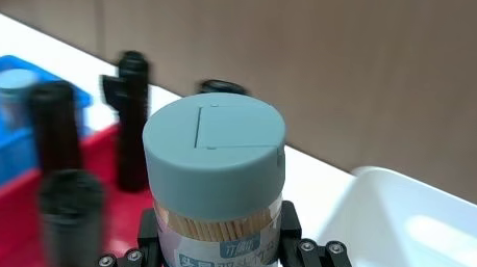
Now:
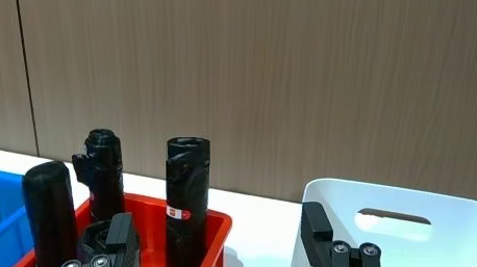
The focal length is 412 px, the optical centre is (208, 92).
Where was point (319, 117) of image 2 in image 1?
[405, 87]
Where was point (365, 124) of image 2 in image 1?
[463, 108]
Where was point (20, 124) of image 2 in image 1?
[86, 23]
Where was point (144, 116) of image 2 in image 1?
[204, 41]
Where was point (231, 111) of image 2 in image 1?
[300, 56]
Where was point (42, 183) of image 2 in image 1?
[43, 104]
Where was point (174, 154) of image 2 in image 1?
hidden
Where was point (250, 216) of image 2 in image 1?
[293, 177]
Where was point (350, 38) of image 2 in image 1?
out of view
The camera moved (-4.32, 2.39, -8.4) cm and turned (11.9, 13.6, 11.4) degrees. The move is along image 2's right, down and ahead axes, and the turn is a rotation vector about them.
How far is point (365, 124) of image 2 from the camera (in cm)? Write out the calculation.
Same point in image 1: (463, 108)
Lens distortion: small
Corrected for the turn = (463, 108) rotated by (-11.9, -13.6, -11.4) degrees = (353, 151)
Disparity in y = 151 - 124 = 27 px
Pixels from centre = 151 - 92 = 59 px
Depth = (focal length * move down - pixels from centre * move ahead) / disparity = (412 * 2.39 - 59 * (-8.4)) / 27 = (984.68 - (-495.6)) / 27 = 1480.28 / 27 = 54.8 cm
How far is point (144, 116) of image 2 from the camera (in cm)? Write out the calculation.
Same point in image 1: (204, 41)
Lens distortion: small
Corrected for the turn = (204, 41) rotated by (-11.9, -13.6, -11.4) degrees = (103, 138)
Disparity in x = 103 - 144 = -41 px
Pixels from centre = 103 - 208 = -105 px
Depth = (focal length * move right - pixels from centre * move ahead) / disparity = (412 * (-4.32) - (-105) * (-8.4)) / (-41) = (-1779.84 - 882) / (-41) = -2661.84 / (-41) = 64.9 cm
